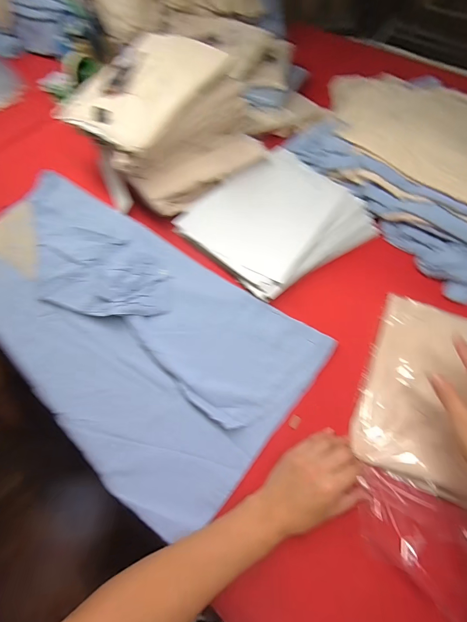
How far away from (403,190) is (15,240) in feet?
2.30

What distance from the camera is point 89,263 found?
0.54 metres

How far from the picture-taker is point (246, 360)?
1.503 ft

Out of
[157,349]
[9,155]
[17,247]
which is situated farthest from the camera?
[9,155]

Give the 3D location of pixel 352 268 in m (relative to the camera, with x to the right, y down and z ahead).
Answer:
(0.202, -0.073, 0.515)

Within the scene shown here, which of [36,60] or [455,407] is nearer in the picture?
[455,407]

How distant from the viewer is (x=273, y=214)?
566 millimetres

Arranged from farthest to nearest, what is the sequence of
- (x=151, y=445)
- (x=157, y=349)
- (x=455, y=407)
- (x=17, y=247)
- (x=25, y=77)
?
(x=25, y=77), (x=17, y=247), (x=157, y=349), (x=151, y=445), (x=455, y=407)

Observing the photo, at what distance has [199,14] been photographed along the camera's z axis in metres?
0.77

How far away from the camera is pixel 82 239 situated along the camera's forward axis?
0.56m

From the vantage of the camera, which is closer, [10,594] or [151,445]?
[151,445]

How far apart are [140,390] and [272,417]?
7.70 inches

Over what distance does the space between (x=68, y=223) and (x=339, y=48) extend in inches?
39.54

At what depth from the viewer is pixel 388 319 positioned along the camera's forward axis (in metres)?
0.48

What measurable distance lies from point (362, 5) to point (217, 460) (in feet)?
5.43

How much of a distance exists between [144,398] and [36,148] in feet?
2.35

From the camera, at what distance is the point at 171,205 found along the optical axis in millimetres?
549

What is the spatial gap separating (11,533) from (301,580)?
1216mm

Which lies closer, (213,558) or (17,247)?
(213,558)

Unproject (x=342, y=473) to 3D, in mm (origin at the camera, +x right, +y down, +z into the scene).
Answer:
(124, 185, 344)

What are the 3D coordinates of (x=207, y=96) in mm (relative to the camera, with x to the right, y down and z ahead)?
(-45, -362, 510)

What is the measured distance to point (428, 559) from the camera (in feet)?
1.12

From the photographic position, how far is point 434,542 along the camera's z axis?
1.128 ft
